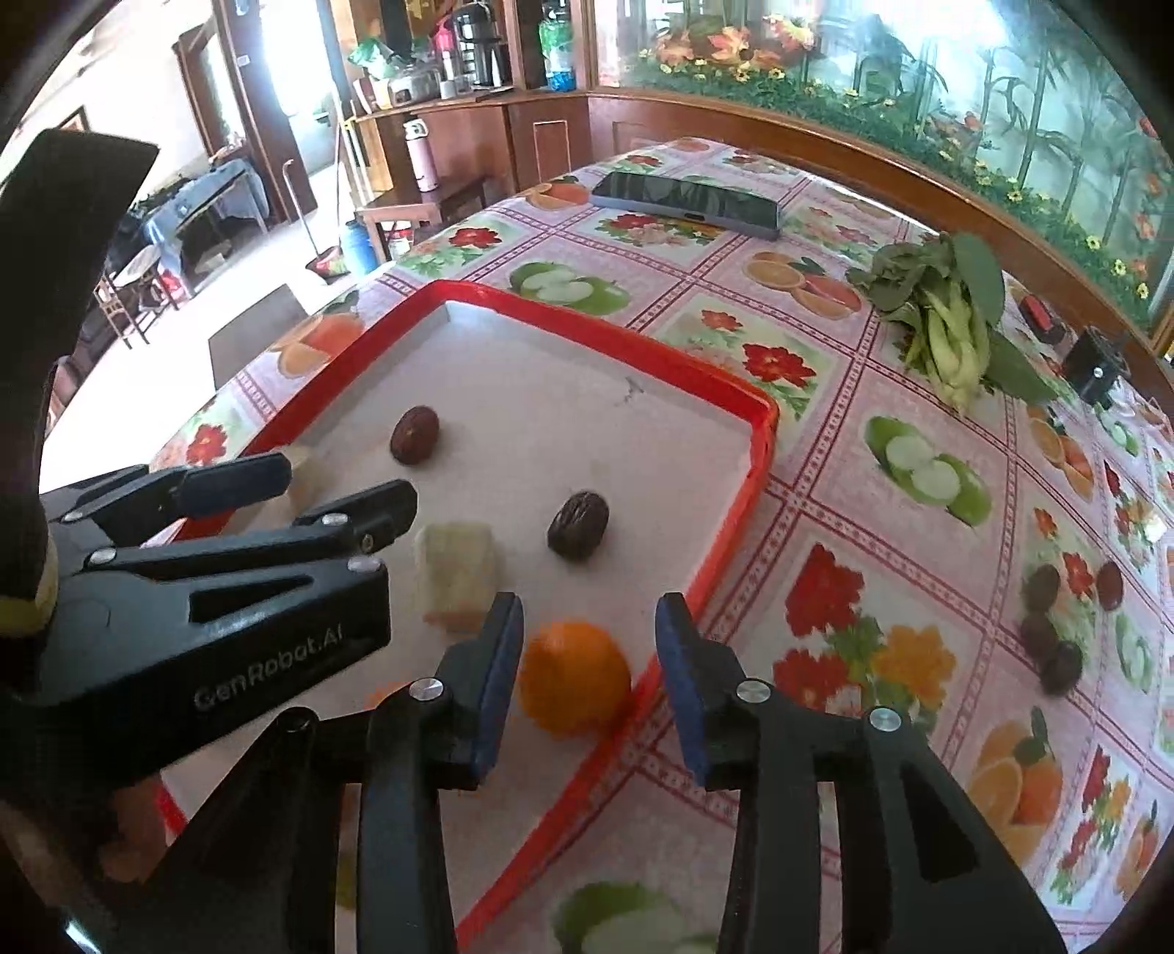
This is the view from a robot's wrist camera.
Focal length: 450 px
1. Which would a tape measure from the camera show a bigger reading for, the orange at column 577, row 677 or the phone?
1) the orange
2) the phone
2) the phone
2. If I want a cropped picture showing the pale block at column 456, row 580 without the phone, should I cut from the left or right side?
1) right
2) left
1) right
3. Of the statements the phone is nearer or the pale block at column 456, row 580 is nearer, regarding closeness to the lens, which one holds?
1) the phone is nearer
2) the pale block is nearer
2) the pale block is nearer
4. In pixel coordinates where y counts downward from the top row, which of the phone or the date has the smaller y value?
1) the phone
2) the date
1) the phone
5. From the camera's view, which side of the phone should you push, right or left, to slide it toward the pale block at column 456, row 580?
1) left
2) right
2) right
